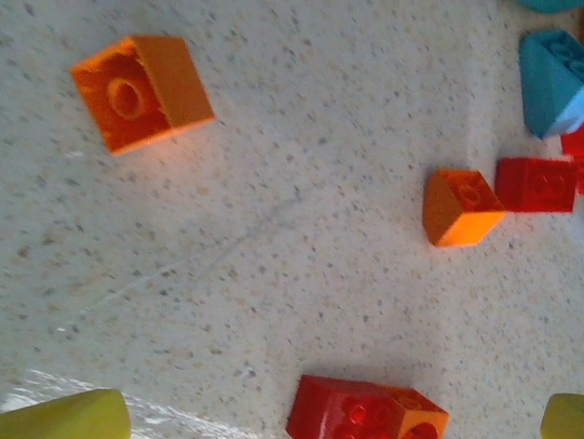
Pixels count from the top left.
[request] Someone behind the camera is looking at the orange lego located at (141, 91). Which way should they turn their head to see the blue brick located at (567, 81), left or right?
[reply] Right.
[request] A sideways reach starts at the orange lego located at (141, 91) and ends at the blue brick located at (567, 81). Which image direction is that, right or left?
[reply] Right.
[request] Towing the orange lego located at (141, 91) and the blue brick located at (567, 81) away from the lens together, is the orange lego located at (141, 91) the trailing one?
[reply] Yes.
